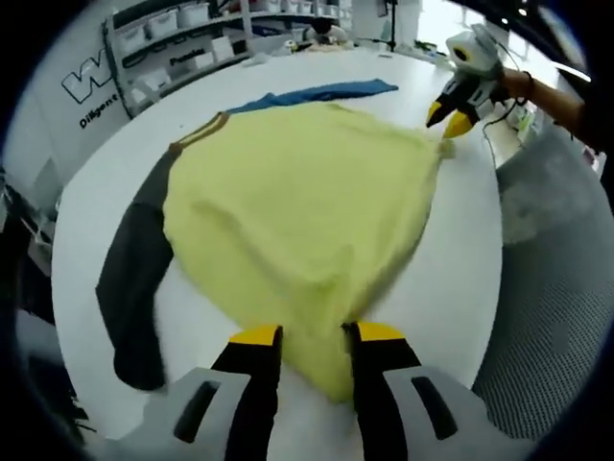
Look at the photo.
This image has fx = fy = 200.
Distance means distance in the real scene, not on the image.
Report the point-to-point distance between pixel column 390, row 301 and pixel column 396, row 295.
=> 0.7 centimetres.
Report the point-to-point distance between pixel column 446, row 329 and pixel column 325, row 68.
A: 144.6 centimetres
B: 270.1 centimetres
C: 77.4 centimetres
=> C: 77.4 centimetres
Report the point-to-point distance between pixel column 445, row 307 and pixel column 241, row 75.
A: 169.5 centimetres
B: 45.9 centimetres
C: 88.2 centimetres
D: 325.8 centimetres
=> C: 88.2 centimetres
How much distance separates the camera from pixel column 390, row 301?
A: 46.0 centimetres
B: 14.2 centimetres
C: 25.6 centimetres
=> B: 14.2 centimetres
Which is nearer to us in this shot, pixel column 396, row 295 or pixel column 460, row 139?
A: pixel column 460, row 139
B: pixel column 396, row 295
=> B: pixel column 396, row 295
